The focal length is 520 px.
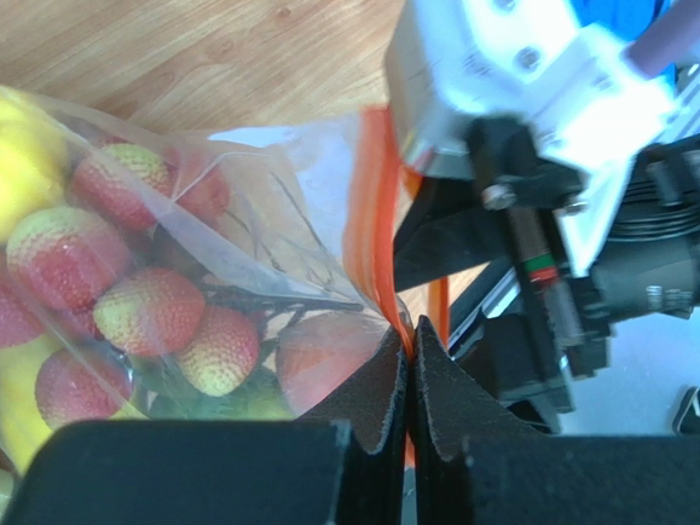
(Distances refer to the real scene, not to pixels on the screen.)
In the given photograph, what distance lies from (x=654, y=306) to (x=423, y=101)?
113 mm

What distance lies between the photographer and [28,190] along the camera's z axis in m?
0.231

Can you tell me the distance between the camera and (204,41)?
1.050ft

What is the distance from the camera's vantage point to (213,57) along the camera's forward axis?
323 millimetres

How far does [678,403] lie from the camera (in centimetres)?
69.0

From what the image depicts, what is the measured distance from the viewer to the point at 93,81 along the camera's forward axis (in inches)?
11.69

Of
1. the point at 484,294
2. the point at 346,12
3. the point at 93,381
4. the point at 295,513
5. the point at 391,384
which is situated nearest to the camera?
the point at 295,513

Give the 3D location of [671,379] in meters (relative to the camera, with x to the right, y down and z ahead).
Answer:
(0.443, 0.162, 0.669)

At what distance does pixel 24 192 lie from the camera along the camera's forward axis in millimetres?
230

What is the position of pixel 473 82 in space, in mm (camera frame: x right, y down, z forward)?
(26, -38, 108)

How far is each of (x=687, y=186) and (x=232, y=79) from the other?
267mm

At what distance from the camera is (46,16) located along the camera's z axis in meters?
0.282

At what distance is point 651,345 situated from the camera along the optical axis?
0.627 m

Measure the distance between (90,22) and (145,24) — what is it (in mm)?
27

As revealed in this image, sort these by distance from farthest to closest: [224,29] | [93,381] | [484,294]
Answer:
[484,294] → [224,29] → [93,381]

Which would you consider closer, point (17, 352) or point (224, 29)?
point (17, 352)

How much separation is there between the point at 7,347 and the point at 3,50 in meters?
0.151

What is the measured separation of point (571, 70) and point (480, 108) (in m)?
0.021

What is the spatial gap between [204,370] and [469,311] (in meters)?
0.297

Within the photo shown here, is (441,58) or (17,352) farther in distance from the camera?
(17,352)

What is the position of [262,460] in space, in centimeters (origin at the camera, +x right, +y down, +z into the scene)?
(-0.5, 1.2, 3.3)

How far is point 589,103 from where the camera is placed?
0.335 ft
